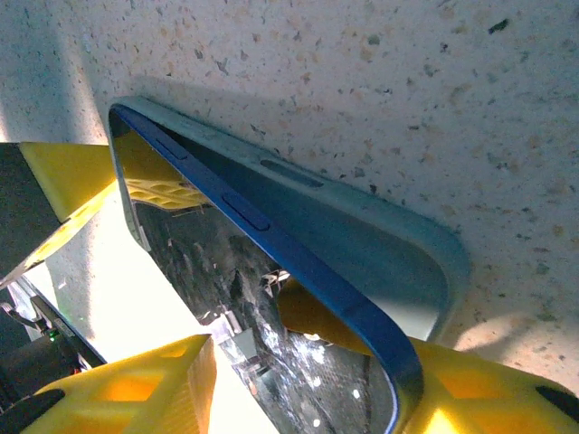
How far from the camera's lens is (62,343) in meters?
0.401

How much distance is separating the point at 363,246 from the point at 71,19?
171mm

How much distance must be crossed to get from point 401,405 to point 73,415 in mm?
57

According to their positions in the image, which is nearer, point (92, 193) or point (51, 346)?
point (92, 193)

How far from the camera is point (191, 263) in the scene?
0.136 m

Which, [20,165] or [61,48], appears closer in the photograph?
[20,165]

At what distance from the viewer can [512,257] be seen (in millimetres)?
77

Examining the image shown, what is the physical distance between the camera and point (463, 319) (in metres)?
0.090

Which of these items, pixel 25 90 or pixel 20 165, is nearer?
pixel 20 165

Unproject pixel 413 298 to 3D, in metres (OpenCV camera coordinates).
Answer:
(0.031, 0.020, 0.090)

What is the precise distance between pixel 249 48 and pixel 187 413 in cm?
9.6

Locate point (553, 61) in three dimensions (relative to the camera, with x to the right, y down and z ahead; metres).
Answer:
(0.046, -0.028, 0.062)

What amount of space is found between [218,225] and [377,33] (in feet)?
0.234

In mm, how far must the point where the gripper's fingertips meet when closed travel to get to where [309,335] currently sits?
8

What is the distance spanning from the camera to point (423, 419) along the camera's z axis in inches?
2.47

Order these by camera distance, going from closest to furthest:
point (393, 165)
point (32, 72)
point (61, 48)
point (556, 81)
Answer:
point (556, 81), point (393, 165), point (61, 48), point (32, 72)

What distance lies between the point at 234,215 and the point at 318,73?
0.141 ft

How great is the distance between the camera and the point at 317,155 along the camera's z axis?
0.332ft

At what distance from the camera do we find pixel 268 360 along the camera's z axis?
12.3 cm

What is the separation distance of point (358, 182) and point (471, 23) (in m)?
0.043

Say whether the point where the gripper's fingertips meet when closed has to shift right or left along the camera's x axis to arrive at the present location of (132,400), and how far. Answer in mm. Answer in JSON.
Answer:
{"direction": "left", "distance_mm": 35}

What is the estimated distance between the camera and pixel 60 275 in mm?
355

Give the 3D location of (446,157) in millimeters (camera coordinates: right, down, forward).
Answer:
(35, -14, 79)

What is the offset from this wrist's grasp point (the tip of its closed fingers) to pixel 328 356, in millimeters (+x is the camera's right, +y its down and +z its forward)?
(9, 3, 4)

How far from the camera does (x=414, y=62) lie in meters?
0.076

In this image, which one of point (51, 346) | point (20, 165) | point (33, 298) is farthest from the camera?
point (33, 298)

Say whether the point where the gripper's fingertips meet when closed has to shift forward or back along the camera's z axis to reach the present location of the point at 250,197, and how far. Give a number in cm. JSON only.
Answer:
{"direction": "forward", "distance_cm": 2.2}
